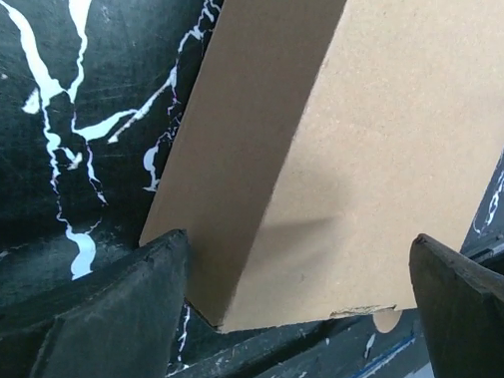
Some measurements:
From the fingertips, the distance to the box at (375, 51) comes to 69 mm.
